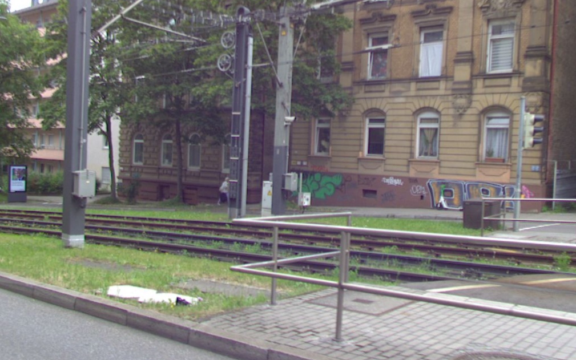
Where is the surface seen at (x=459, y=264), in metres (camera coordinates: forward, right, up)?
(10.20, 3.03, -1.45)

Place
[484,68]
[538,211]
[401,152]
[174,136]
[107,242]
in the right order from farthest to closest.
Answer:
[174,136], [401,152], [484,68], [538,211], [107,242]

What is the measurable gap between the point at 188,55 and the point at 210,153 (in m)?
6.88

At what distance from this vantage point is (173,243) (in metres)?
13.4

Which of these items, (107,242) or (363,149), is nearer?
(107,242)

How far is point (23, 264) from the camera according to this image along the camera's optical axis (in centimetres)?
909

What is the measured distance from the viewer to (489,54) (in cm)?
2366

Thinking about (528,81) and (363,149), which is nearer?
(528,81)

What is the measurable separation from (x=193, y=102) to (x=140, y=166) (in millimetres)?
11457

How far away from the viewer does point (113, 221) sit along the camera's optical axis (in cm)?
1994

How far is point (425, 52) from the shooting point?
25.3 meters

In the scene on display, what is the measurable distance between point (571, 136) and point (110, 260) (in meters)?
22.5

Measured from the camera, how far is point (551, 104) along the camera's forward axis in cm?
2263

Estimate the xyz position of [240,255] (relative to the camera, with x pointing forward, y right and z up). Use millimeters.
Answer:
(11071, -925, -1432)

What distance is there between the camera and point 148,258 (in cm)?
1084

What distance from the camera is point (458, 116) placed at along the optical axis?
24101 mm

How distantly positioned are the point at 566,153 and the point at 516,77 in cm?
485

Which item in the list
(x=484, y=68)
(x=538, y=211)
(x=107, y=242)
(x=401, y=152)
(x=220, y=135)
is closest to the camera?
(x=107, y=242)

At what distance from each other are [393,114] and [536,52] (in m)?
6.50

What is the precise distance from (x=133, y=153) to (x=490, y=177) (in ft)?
79.1

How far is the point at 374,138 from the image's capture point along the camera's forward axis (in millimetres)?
27345

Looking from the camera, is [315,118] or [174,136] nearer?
[315,118]

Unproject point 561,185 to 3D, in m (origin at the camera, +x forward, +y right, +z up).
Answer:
(22.70, 10.76, -0.19)
